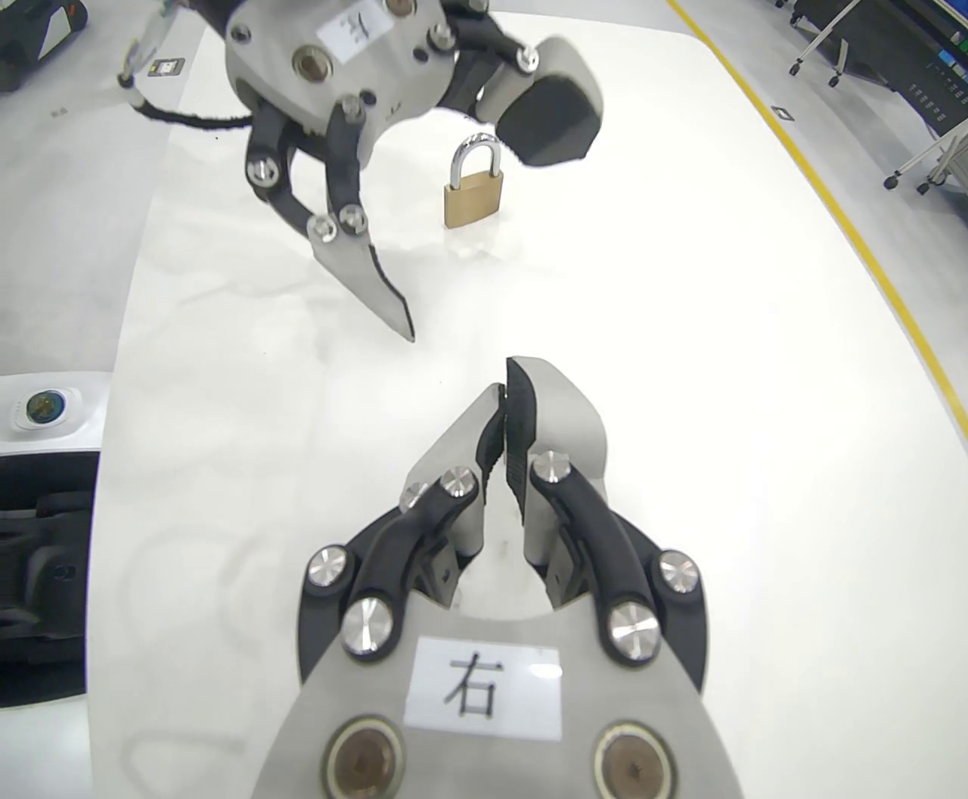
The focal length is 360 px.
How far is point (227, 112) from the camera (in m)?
0.295
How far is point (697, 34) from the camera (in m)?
2.088
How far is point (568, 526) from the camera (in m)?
0.078
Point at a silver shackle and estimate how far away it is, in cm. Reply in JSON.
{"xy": [482, 140], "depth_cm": 22.3}
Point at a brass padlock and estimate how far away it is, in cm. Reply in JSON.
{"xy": [472, 198], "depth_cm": 25.3}
